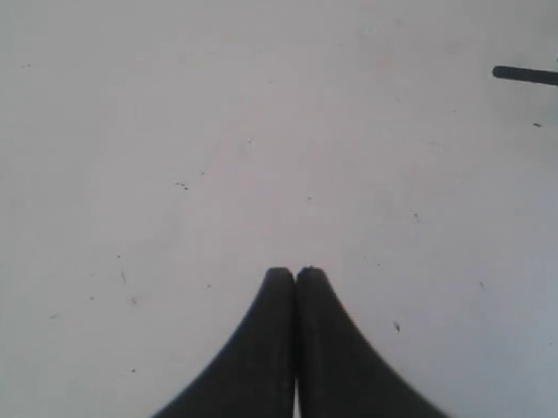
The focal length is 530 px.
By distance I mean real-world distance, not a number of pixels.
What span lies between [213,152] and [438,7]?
31.1 cm

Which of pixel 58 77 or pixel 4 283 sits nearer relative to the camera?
pixel 4 283

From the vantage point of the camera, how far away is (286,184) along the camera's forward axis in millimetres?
322

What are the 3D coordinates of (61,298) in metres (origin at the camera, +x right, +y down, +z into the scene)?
(-0.101, 0.041, 0.255)

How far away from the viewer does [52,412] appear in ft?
0.724

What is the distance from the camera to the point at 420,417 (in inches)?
2.67

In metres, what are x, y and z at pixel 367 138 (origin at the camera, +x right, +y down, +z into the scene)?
(0.061, -0.048, 0.361)

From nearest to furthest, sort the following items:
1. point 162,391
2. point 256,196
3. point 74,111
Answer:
point 162,391
point 256,196
point 74,111

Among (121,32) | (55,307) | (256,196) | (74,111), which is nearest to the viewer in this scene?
(55,307)

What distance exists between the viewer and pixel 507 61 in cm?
45.0

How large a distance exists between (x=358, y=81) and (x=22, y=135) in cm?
23.9

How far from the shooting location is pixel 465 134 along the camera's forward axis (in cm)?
37.6

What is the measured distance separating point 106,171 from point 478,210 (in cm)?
22.6

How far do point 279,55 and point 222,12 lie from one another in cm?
8.2

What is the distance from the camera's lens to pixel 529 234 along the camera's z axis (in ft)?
1.039

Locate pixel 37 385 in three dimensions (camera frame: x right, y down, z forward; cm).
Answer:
(-9.9, 7.1, 22.7)

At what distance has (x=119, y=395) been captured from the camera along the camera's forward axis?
22.7 cm

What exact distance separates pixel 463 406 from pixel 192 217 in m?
0.163

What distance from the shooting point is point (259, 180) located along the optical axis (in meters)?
0.322

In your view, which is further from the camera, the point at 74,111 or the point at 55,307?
the point at 74,111

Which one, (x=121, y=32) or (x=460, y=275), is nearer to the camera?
(x=460, y=275)

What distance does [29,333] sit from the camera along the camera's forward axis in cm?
24.2

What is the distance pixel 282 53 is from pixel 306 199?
0.162m
